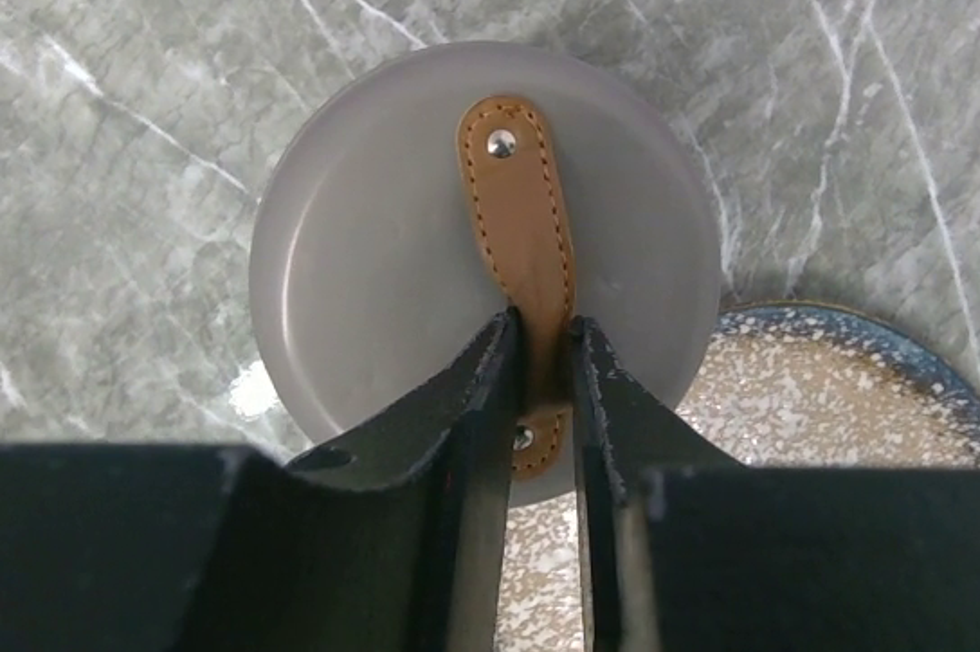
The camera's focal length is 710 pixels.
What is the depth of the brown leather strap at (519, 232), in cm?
15.4
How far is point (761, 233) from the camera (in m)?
0.33
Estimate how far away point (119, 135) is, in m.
0.30
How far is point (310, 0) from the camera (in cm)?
30.3
